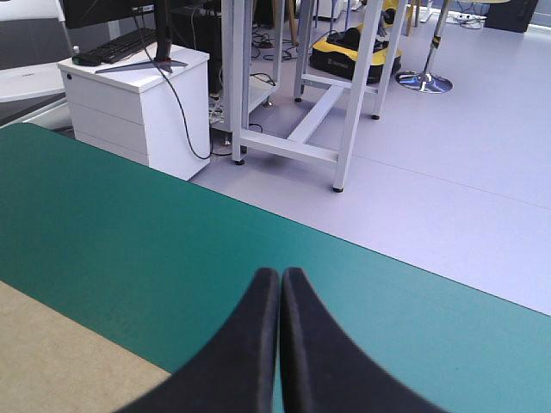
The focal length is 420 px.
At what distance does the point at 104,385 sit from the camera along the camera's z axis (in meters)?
0.441

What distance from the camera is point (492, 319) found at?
1.760 feet

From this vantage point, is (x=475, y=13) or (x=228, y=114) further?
(x=475, y=13)

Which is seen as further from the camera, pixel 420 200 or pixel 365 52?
pixel 420 200

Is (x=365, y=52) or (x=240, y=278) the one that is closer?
(x=240, y=278)

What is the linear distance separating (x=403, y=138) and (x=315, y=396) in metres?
2.301

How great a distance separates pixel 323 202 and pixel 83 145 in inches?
43.27

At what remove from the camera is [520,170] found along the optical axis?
2053 millimetres

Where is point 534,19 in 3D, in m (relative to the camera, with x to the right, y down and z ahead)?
(2.424, -1.562, 4.000)

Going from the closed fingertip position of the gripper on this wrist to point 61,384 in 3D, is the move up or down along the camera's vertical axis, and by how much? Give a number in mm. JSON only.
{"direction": "down", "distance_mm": 170}

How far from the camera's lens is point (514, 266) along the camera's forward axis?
1512 mm

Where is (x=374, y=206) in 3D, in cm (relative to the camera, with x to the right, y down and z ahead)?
(41.2, 8.4, 174.4)

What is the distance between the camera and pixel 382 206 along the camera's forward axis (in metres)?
1.747

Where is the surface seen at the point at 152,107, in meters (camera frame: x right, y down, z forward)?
(-0.406, -0.266, 1.428)

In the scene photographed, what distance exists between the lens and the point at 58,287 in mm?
539

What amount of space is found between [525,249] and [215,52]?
1.664 meters

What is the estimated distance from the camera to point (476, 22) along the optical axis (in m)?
4.126

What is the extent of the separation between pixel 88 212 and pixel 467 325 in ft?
1.817

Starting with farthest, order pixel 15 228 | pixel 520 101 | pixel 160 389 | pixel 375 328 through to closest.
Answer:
pixel 520 101
pixel 15 228
pixel 375 328
pixel 160 389

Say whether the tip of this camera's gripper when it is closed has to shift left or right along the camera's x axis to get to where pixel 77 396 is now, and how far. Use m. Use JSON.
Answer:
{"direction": "left", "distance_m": 0.198}

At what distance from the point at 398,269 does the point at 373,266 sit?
0.034 metres

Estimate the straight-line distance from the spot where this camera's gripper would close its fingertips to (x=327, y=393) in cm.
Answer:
5.9

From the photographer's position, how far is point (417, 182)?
6.255 feet

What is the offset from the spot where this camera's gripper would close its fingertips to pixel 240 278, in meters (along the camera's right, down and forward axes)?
(-0.046, 0.090, 0.444)

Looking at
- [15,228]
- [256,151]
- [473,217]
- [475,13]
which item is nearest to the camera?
[15,228]

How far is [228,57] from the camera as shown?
172.5cm

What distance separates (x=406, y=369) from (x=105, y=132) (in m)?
1.327
